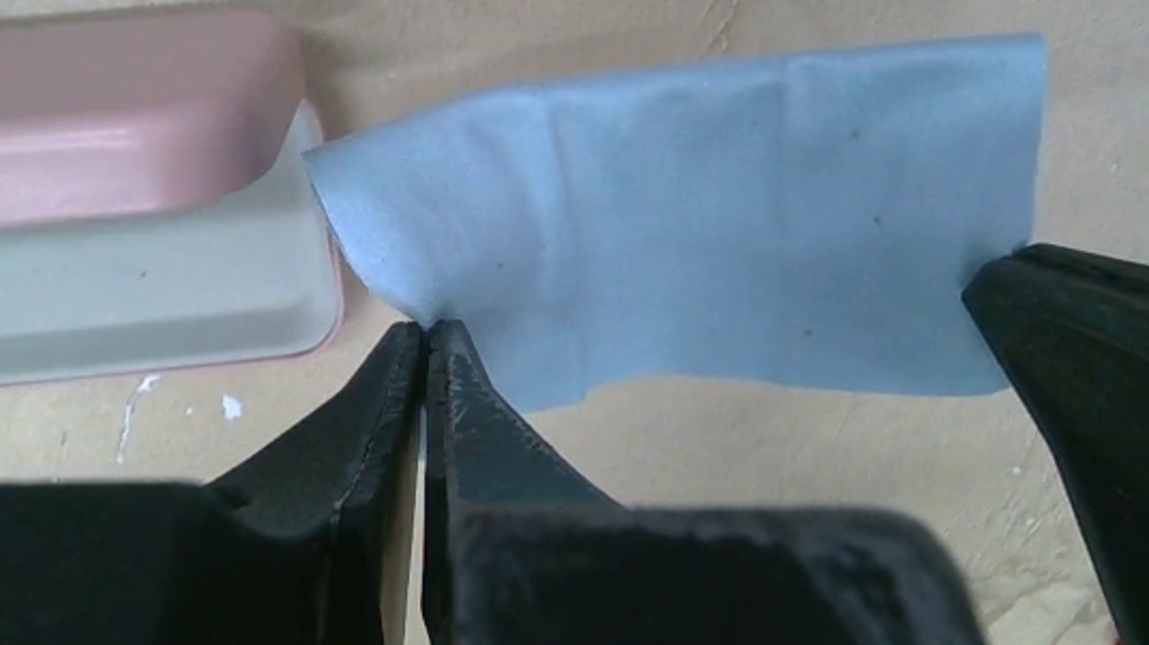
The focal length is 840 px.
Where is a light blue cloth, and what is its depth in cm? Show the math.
Location: (774, 219)
Opposite edges: (349, 261), (1031, 212)
Size in pixels = √((1031 − 349)² + (261 − 212)²) = 684 px
Real size ≈ 12.1 cm
Depth = focal length × real size / size in pixels = 840 × 12.1 / 684 = 14.9 cm
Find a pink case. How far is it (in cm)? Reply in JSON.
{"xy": [103, 116], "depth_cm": 11.3}
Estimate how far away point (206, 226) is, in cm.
20.2
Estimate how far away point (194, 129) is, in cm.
11.4
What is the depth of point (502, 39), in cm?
19.4
